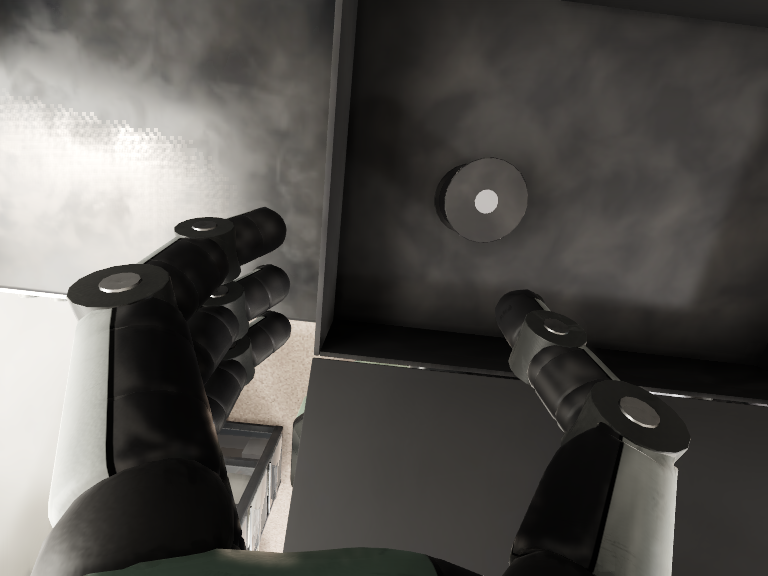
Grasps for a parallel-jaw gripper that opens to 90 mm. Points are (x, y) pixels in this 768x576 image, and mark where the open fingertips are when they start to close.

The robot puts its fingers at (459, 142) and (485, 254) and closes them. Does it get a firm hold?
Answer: Yes

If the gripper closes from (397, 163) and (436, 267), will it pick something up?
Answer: No

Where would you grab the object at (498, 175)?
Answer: [[466, 251], [484, 144]]

